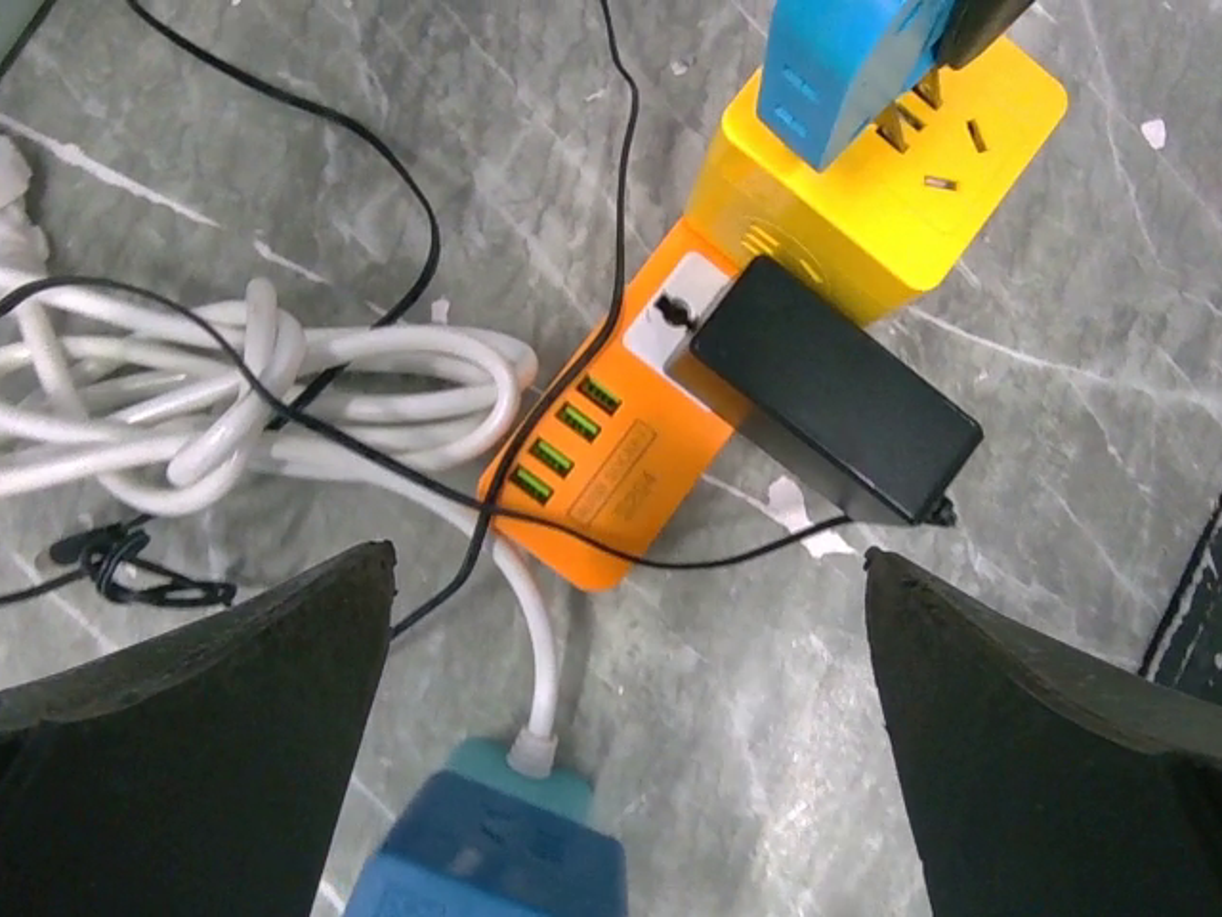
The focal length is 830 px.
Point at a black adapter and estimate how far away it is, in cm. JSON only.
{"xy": [789, 371], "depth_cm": 19.1}
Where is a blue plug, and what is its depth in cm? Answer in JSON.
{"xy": [850, 52], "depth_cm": 11.7}
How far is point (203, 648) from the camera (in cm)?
9.4
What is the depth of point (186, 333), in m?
0.235
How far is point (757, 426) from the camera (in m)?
0.216
